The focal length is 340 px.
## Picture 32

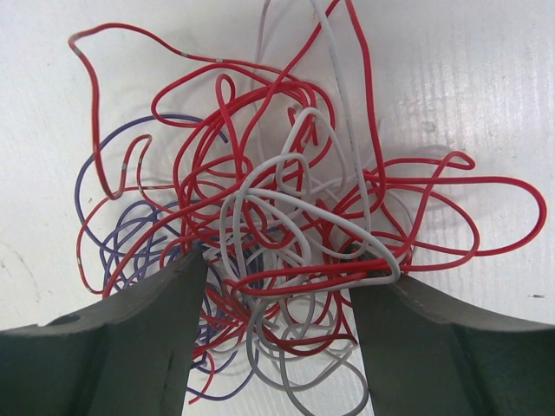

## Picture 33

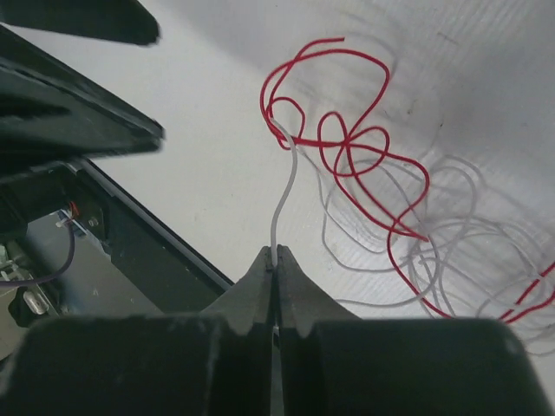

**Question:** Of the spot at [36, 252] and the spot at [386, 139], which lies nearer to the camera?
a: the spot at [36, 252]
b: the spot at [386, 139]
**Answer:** b: the spot at [386, 139]

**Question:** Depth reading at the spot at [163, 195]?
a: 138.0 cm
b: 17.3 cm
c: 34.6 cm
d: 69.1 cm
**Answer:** c: 34.6 cm

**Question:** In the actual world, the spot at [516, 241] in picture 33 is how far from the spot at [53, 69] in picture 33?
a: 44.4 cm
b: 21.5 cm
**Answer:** b: 21.5 cm

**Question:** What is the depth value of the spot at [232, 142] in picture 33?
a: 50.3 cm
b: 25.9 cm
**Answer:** b: 25.9 cm

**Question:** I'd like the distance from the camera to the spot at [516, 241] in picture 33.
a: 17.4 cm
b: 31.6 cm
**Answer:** a: 17.4 cm

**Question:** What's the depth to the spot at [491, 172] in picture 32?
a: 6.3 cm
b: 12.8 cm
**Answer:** b: 12.8 cm

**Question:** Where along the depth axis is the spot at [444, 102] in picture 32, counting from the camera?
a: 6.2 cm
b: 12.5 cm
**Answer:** b: 12.5 cm

